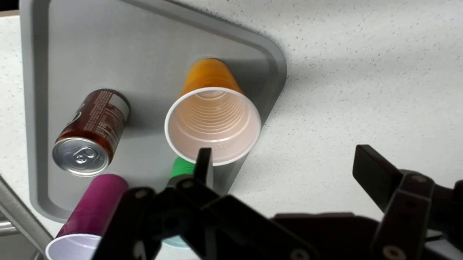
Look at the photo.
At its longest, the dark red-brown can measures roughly 11 cm.
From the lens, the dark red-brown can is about 28 cm away.
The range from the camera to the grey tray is 31 cm.
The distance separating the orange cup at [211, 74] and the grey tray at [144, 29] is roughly 11 cm.
